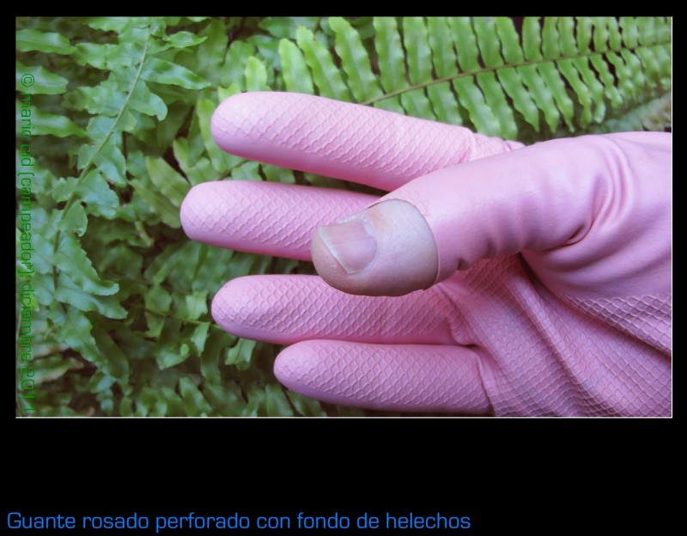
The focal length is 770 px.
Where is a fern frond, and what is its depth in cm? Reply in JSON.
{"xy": [493, 69], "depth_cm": 28.3}
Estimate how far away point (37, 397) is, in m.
0.263
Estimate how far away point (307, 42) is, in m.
0.264
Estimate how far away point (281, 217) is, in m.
0.253
